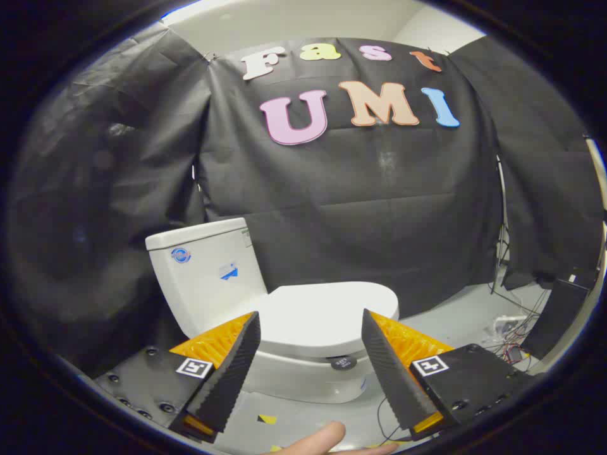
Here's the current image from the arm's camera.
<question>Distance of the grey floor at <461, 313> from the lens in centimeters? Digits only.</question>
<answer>69.8</answer>
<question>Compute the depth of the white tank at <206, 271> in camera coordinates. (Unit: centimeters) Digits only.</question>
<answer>48.8</answer>
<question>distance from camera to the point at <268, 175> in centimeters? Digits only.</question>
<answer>84.9</answer>
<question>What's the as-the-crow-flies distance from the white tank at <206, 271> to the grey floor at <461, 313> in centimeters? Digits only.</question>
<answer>109.1</answer>
